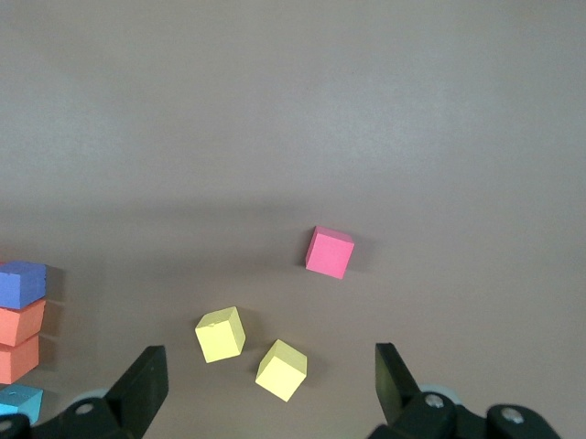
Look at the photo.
[request] How much further along its pointing direction must the tool tip go to reach the level of the pink block @ (x=332, y=246)? Answer in cm.
[reply] 37.2 centimeters
[request] My fingers vs the pink block @ (x=332, y=246): how far apart, left to right? Answer in cm.
[reply] 7.1 centimeters right
